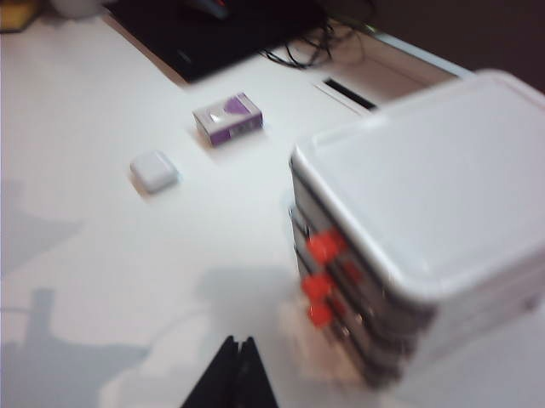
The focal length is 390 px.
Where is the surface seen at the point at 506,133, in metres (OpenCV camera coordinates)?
(0.140, -0.042, 0.237)

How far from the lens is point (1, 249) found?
41.6 cm

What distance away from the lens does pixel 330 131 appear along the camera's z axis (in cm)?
25.2

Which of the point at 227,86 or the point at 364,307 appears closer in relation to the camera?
the point at 364,307

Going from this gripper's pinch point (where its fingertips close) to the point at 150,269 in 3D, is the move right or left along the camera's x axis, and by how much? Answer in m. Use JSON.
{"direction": "left", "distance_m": 0.117}

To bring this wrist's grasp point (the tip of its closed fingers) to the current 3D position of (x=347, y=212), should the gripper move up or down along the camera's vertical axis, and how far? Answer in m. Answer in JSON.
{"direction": "up", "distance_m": 0.032}

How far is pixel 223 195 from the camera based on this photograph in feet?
1.446

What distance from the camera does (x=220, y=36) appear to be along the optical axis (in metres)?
0.644

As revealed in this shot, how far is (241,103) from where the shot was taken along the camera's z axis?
50.7 centimetres

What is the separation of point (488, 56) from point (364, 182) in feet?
1.204

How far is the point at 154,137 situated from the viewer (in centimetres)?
52.2

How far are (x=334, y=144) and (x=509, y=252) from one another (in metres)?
0.112

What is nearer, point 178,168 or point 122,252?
point 122,252

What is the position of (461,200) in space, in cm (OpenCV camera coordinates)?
(9.8, -0.1, 20.7)

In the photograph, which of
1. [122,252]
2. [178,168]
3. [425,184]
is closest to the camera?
[425,184]

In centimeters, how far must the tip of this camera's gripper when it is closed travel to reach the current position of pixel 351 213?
12.6

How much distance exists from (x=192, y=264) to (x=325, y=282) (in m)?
0.165

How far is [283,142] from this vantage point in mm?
492

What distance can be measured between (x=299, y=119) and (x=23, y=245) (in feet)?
1.167

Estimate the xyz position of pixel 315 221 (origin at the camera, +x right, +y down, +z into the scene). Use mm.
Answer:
(24, 12, 246)

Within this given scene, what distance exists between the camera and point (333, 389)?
29.8cm

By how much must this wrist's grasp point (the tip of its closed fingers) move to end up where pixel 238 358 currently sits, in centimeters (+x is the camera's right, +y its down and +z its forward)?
(-0.1, 0.2, 0.1)

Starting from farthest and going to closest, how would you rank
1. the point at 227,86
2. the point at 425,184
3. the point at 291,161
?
the point at 227,86 → the point at 291,161 → the point at 425,184

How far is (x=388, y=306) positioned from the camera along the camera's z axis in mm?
193

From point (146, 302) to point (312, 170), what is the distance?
0.223 m

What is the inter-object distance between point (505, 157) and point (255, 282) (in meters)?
0.229

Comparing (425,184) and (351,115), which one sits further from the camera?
(351,115)
